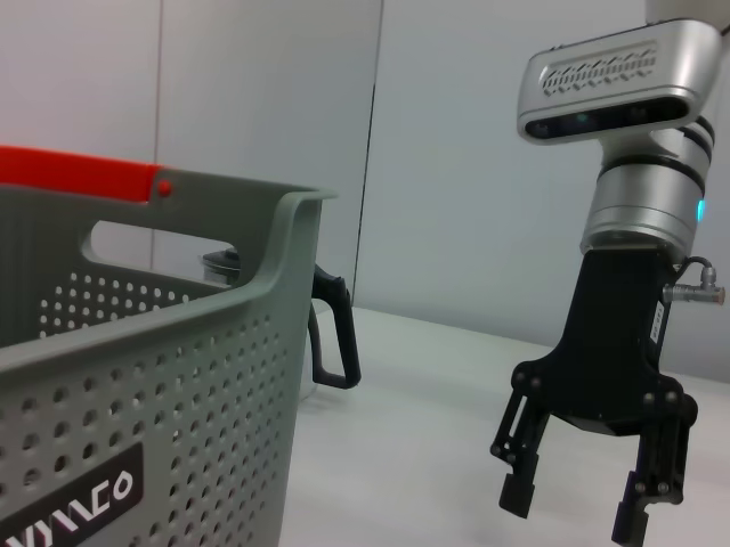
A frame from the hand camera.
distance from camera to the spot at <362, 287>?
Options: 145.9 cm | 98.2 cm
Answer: 98.2 cm
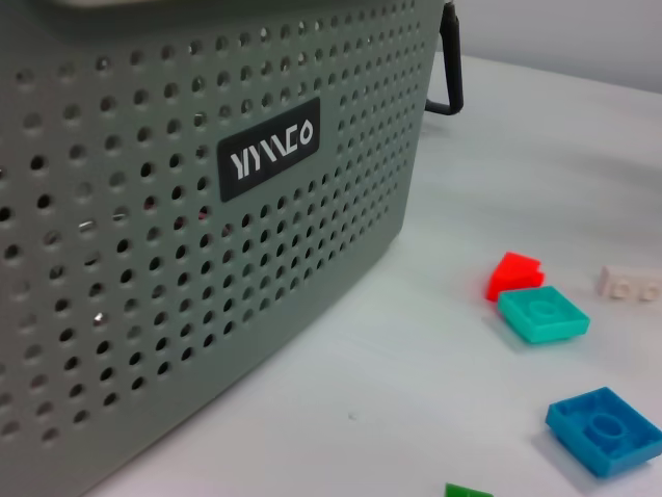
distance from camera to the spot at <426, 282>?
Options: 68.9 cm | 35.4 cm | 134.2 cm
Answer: 35.4 cm
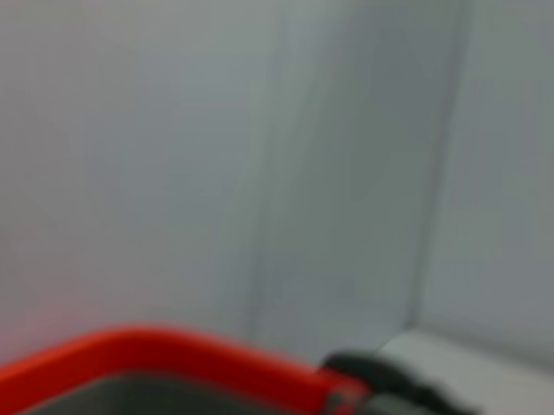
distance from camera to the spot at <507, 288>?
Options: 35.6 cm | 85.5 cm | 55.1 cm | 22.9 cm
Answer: 85.5 cm
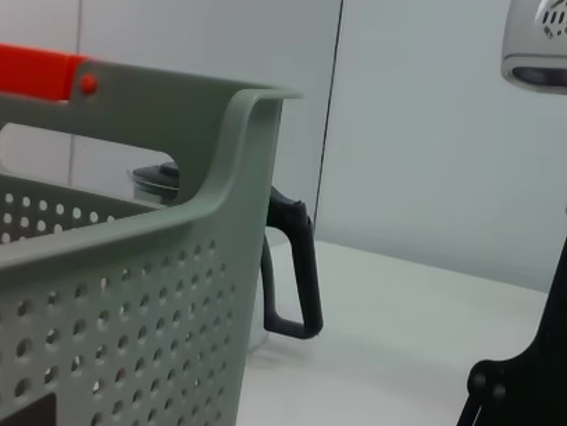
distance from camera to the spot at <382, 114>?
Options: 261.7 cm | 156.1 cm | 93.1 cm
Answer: 93.1 cm
